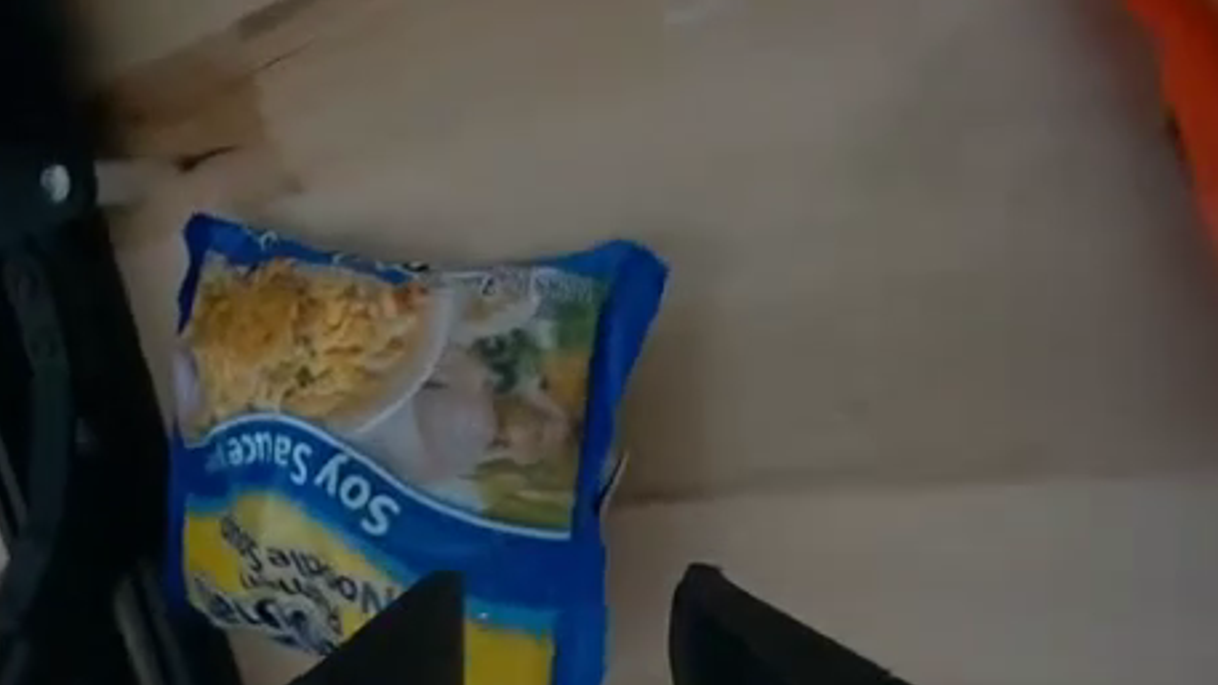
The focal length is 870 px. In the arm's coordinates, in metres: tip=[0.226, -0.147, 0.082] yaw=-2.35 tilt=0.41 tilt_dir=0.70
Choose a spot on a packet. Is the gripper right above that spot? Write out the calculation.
Packet: at (401, 387)
Where the gripper would land: (722, 416)
Error right in the picture ~ -0.061 m
Error up in the picture ~ 0.010 m
Picture right, in the arm's axes = (cos(yaw), sin(yaw)) = (cos(-2.35), sin(-2.35)) = (-0.703, -0.711)
Picture up, in the arm's axes = (-sin(yaw), cos(yaw)) = (0.711, -0.703)
Move = error right * picture right + error up * picture up = -0.061 * (-0.703, -0.711) + 0.010 * (0.711, -0.703) = (0.050, 0.036) m
Target = tip + move = (0.226, -0.147) + (0.050, 0.036) = (0.276, -0.111) m
Distance to move = sqrt(0.050**2 + 0.036**2) = 0.062 m
Lined up (within 0.02 m)? 0.062 >= 0.02, so no
